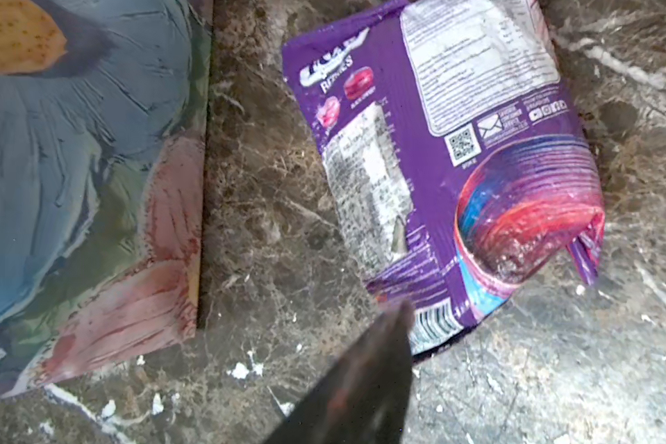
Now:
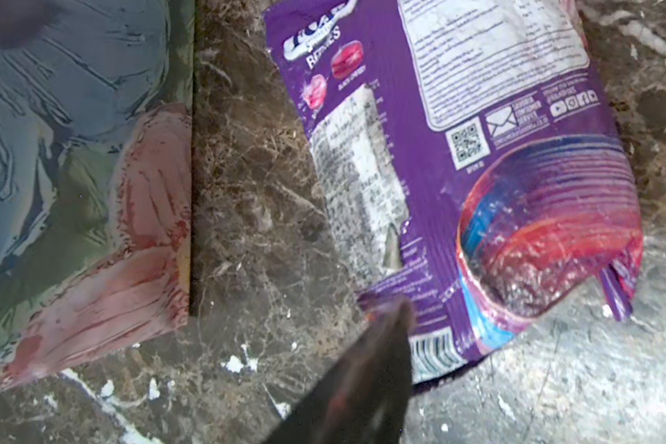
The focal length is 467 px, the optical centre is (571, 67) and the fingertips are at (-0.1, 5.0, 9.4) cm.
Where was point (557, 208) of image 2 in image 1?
[536, 193]
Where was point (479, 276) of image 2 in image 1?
[473, 252]
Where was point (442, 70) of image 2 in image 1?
[440, 87]
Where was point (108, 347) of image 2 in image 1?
[126, 353]
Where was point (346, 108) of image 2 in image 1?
[358, 123]
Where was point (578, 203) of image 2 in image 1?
[552, 188]
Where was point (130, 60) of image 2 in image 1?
[160, 90]
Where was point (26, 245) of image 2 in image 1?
[73, 249]
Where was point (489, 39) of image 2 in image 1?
[479, 62]
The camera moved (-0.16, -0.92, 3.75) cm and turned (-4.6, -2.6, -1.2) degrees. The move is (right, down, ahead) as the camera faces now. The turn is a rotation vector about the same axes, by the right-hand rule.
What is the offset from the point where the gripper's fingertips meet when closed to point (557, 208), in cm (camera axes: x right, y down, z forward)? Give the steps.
Same point in image 1: (536, 193)
Lens distortion: small
With the camera's turn undone = (536, 193) rotated by (4.6, 2.6, 1.2) degrees = (556, 153)
Shift in y = 153 − 208 = -55 px
Pixels from centre = 153 − 67 = 86 px
Depth = (focal length × move down − pixels from centre × move ahead) / shift = (467 × (-0.92) − 86 × 3.75) / (-55) = (-429.64 − 322.5) / (-55) = -752.14 / (-55) = 13.7 cm
Right of the camera ≈ -0.4 cm
Down from the camera ≈ 3.9 cm
Offset = (right, down, depth) − fingertips = (-0.4, 3.9, 13.7) − (-0.1, 5.0, 9.4) = (-0.3, -1.1, 4.3) cm
Between the fingers? no
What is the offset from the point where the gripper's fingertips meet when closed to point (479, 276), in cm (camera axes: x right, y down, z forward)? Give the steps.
Same point in image 1: (473, 252)
Lens distortion: small
With the camera's turn undone = (473, 252) rotated by (4.6, 2.6, 1.2) degrees = (494, 207)
Shift in y = 207 − 276 = -69 px
Pixels from centre = 207 − 67 = 140 px
Depth = (focal length × move down − pixels from centre × move ahead) / shift = (467 × (-0.92) − 140 × 3.75) / (-69) = (-429.64 − 525) / (-69) = -954.64 / (-69) = 13.8 cm
Right of the camera ≈ -2.7 cm
Down from the camera ≈ 5.8 cm
Offset = (right, down, depth) − fingertips = (-2.7, 5.8, 13.8) − (-0.1, 5.0, 9.4) = (-2.6, 0.8, 4.4) cm
Between the fingers? no
